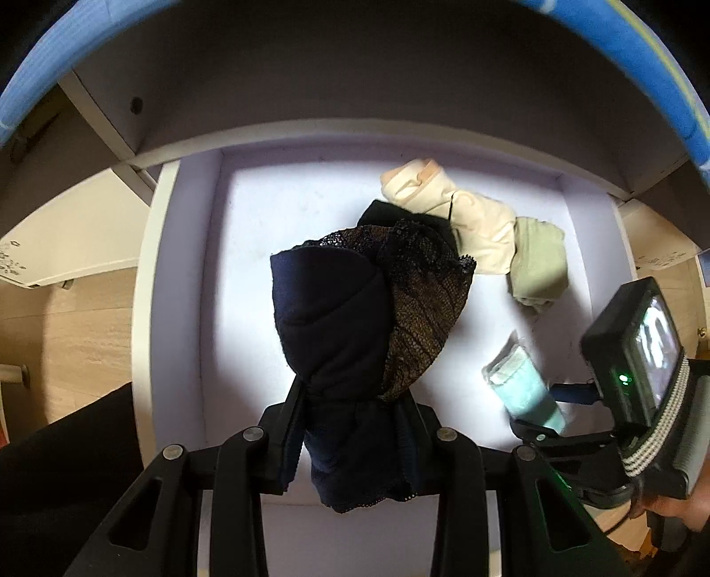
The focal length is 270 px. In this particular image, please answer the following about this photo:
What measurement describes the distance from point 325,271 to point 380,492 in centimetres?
8.9

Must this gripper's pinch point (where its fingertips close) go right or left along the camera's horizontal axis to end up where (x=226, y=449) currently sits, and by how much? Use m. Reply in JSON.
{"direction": "left", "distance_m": 0.034}

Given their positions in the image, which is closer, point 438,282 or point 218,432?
point 438,282

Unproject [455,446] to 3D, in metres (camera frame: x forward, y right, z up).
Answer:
(0.066, 0.030, -0.039)

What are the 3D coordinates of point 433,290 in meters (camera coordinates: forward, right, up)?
(0.090, 0.028, 0.006)

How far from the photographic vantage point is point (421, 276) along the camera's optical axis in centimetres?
9.0

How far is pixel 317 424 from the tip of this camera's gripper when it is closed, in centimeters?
3.9

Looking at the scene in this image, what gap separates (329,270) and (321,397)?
0.04 metres

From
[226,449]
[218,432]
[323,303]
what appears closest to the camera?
[226,449]

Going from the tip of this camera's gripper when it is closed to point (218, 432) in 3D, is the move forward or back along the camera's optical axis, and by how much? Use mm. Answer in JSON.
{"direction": "forward", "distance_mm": 86}

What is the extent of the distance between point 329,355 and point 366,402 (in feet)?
0.07

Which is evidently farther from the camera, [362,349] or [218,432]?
[218,432]

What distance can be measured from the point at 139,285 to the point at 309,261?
15.2cm

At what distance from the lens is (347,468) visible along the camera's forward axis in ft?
0.30

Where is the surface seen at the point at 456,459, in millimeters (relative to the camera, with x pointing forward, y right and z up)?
(61, 28, -40)

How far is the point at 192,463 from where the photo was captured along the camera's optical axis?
0.06 meters

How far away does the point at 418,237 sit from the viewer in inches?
3.58

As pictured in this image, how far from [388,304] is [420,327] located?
0.54 inches

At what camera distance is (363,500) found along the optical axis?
0.305 ft

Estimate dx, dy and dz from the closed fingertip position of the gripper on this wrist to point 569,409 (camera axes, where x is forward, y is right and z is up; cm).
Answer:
(9.5, 25.4, -8.1)

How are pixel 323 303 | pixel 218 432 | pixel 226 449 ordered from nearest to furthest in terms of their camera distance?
pixel 226 449, pixel 323 303, pixel 218 432

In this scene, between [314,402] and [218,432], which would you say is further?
[218,432]

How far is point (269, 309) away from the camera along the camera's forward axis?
0.23m

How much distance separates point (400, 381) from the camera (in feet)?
0.30

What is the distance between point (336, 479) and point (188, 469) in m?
0.06

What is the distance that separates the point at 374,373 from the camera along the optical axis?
92 mm

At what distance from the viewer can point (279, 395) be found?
0.23 m
